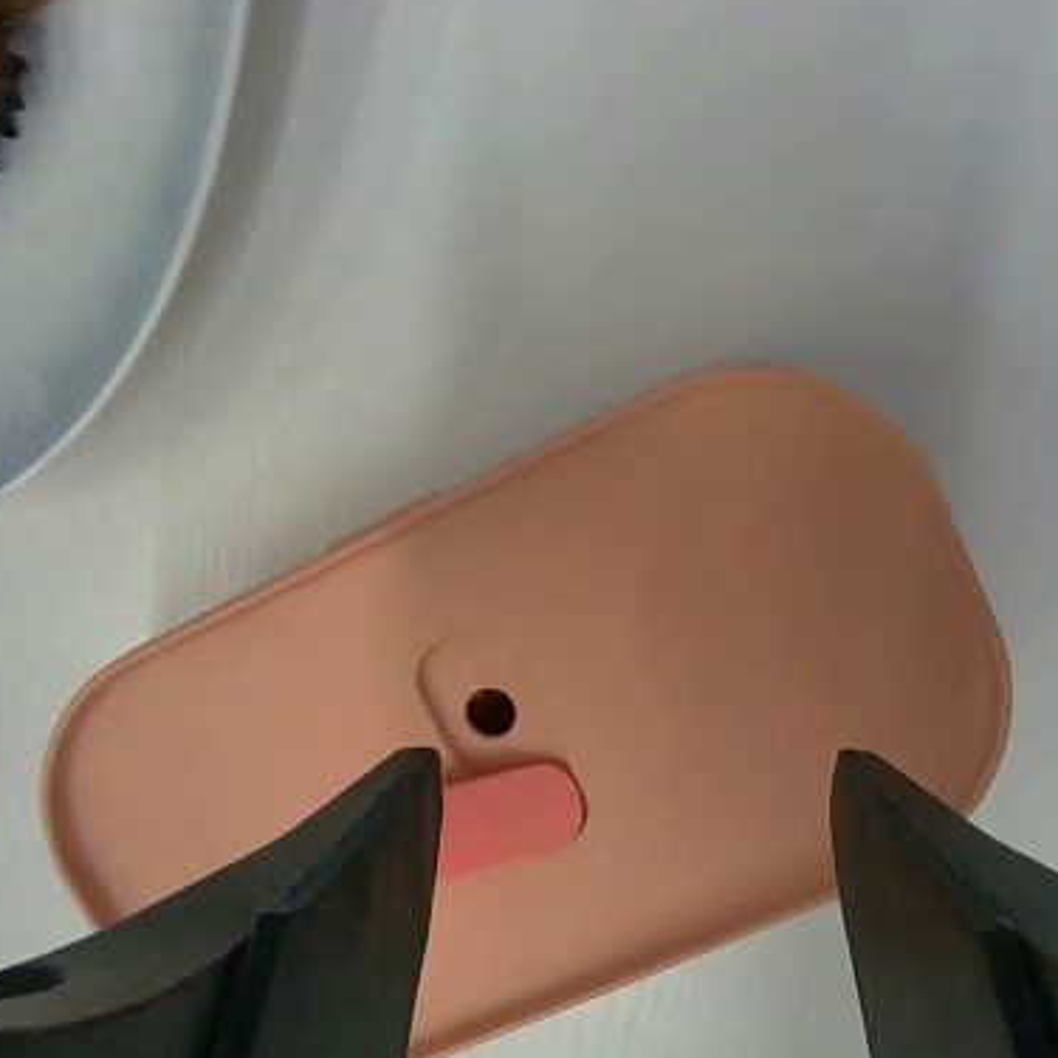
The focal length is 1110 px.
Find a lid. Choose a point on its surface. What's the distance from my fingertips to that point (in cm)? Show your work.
Where the fingertips would meet: pixel (633, 771), depth ≈ 14.9 cm
Lid: pixel (692, 616), depth ≈ 20.7 cm
Ahead = object depth - fingertip depth = 20.7 - 14.9 = 5.8 cm
Right of the fingertips ≈ 1.0 cm
Down from the fingertips ≈ -2.1 cm
Straight-line distance = √(ahead² + right² + down²) = √(5.8² + 1.0² + (-2.1)²) = 6.2 cm
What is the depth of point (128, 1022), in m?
0.061
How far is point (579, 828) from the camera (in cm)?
21.5
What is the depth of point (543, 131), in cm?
22.9
